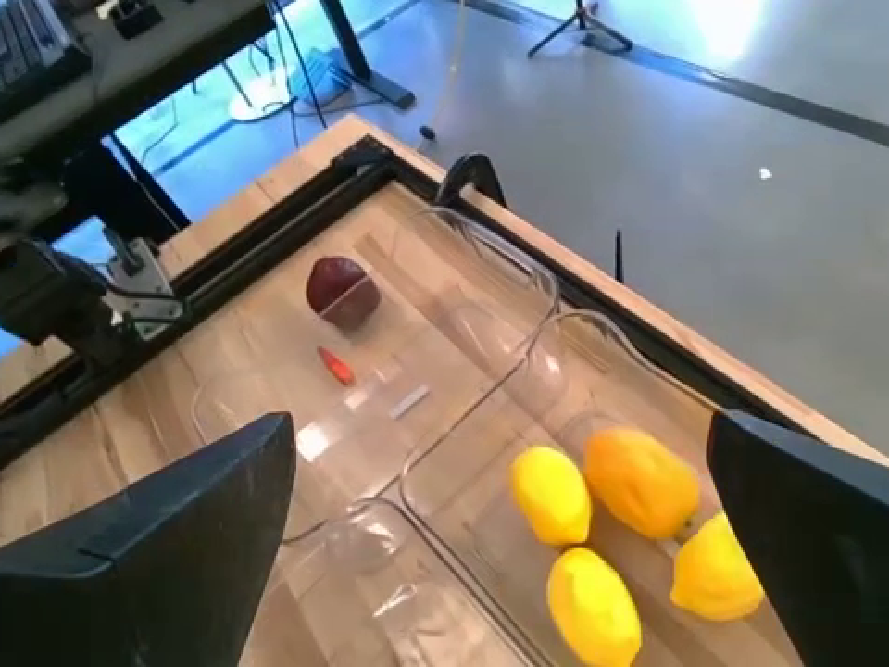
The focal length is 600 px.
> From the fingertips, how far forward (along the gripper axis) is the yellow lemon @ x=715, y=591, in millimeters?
171 mm
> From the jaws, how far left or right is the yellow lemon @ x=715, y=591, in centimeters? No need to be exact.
13 cm to the right
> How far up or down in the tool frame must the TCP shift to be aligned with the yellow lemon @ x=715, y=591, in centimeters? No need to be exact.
20 cm down
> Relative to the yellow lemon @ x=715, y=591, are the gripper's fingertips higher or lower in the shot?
higher
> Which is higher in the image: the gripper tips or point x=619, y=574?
the gripper tips
